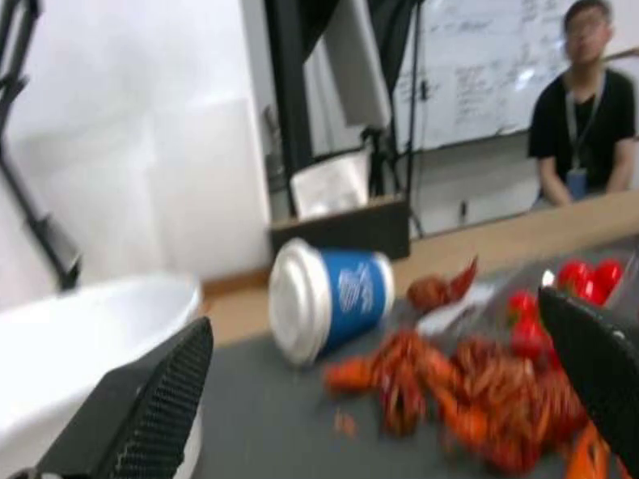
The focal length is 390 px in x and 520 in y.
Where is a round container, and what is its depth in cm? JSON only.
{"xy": [331, 294], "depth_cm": 36.9}
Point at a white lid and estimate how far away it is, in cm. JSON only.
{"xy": [298, 292], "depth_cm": 35.9}
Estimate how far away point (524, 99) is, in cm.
259.2
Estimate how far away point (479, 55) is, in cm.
247.6
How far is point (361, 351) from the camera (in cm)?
38.8
